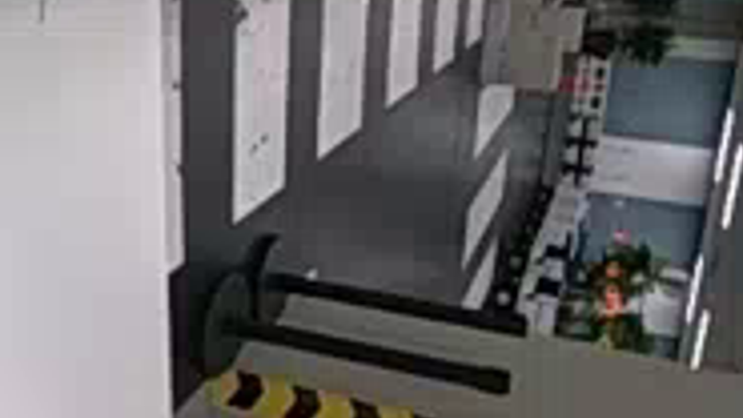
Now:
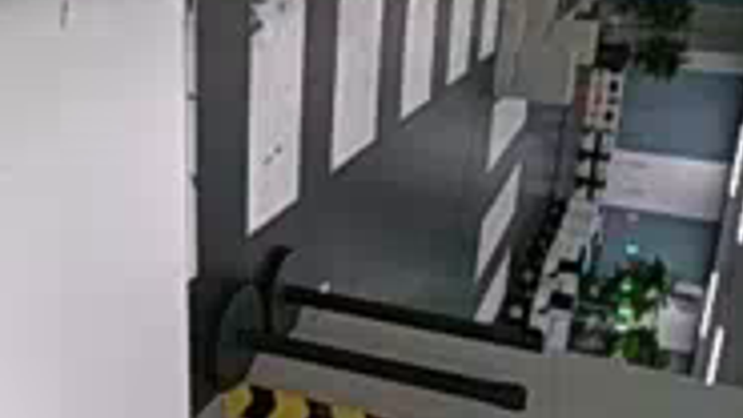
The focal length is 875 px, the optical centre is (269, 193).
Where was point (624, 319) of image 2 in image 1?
[611, 304]
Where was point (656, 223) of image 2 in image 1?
[642, 208]
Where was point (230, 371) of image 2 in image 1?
[217, 358]
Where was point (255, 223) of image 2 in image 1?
[241, 210]
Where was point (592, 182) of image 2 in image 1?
[578, 169]
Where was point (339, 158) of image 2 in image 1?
[325, 146]
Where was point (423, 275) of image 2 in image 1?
[409, 260]
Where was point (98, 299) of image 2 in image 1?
[79, 288]
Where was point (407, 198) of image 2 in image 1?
[394, 185]
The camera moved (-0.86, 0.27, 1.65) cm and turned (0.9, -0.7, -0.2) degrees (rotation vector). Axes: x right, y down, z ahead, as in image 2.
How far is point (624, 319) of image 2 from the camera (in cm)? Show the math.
In image 1: (611, 304)
Lens distortion: small
Corrected for the turn = (611, 304) rotated by (-0.9, 0.7, 0.2) degrees = (624, 320)
Disparity in y = 320 - 319 = 1 px, too small to triangulate
Depth by eye ≈ 1048.5 cm
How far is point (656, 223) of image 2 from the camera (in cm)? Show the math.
In image 1: (642, 208)
Lens distortion: small
Corrected for the turn = (642, 208) rotated by (-0.9, 0.7, 0.2) degrees = (655, 223)
Disparity in x = 655 - 656 = -1 px, too small to triangulate
Depth by eye ≈ 1413.4 cm
